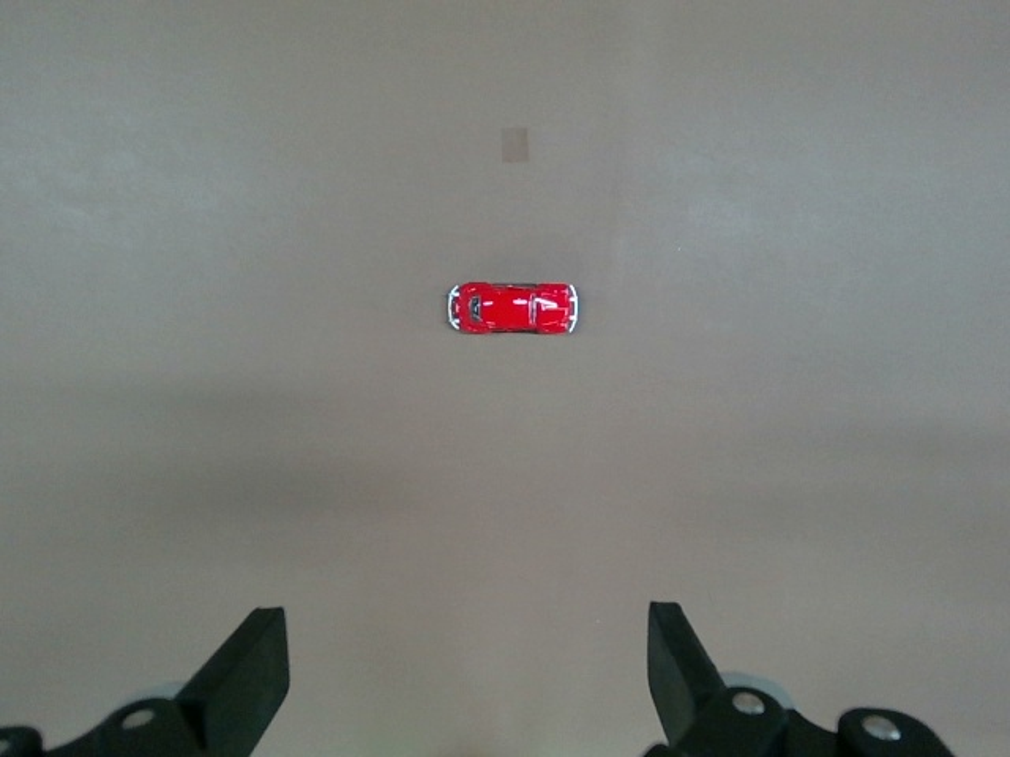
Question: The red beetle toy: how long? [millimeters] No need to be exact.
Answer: 119 millimetres or so.

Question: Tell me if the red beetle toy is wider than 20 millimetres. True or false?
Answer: true

